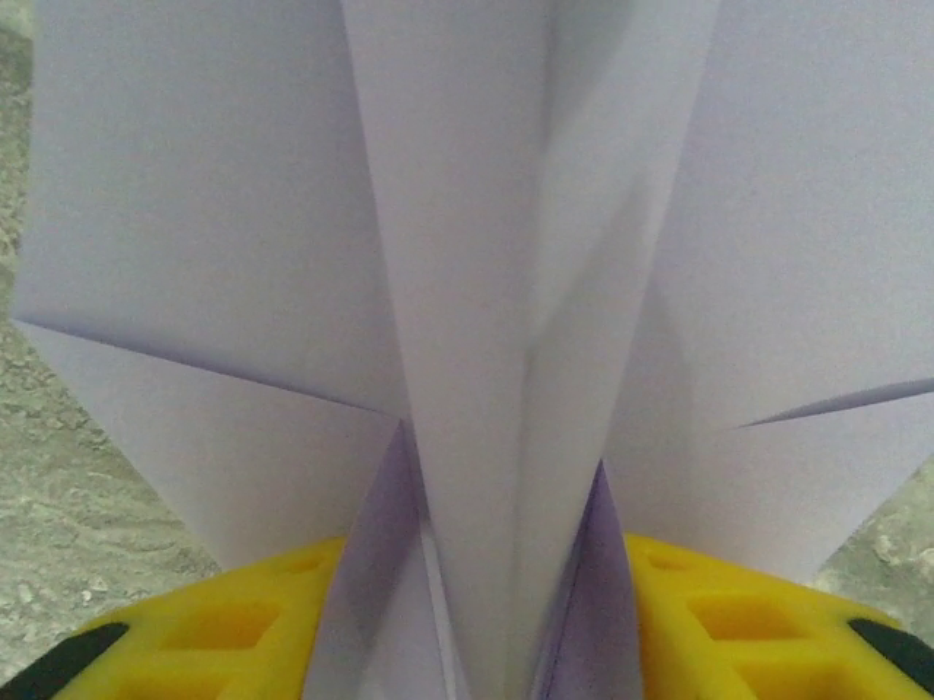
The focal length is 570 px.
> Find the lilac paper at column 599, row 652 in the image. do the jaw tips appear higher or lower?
higher
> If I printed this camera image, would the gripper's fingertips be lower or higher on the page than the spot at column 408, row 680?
higher
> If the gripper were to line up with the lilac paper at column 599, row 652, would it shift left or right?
right
